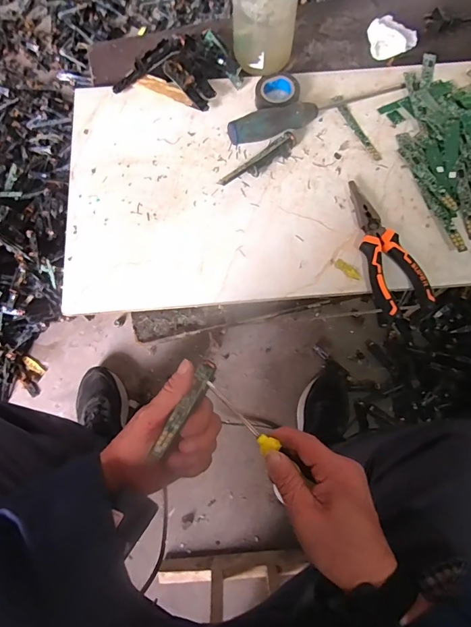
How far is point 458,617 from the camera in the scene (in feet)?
0.85

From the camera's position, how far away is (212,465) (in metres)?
0.74

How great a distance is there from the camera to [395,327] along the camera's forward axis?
0.81 metres

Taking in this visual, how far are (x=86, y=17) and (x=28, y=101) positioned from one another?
0.993ft

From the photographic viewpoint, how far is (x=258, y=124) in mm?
404

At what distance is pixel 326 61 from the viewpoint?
478 mm

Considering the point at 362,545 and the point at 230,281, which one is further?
the point at 230,281

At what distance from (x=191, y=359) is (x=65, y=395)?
0.27 m

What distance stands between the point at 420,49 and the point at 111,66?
1.269 feet

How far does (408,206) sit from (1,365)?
782 millimetres

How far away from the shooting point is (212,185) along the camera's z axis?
1.365 ft

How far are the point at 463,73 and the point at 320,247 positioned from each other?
29.8 centimetres

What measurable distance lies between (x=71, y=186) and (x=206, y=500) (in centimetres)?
59.7

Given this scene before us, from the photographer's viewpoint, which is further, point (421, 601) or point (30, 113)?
point (30, 113)

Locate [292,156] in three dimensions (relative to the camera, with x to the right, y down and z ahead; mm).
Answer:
(65, -178, 429)

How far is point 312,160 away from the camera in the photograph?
0.43 metres

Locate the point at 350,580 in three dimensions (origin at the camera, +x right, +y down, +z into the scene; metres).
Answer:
(0.082, 0.190, 0.269)

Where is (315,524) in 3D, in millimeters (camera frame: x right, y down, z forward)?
(59, 157, 281)

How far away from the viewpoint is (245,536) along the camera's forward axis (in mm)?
707

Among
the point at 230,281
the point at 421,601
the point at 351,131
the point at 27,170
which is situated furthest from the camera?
the point at 27,170

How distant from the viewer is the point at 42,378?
0.78 metres

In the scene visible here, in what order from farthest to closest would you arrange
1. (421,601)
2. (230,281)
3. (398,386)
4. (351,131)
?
(398,386), (351,131), (230,281), (421,601)

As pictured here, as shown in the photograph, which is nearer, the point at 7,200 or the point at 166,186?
the point at 166,186
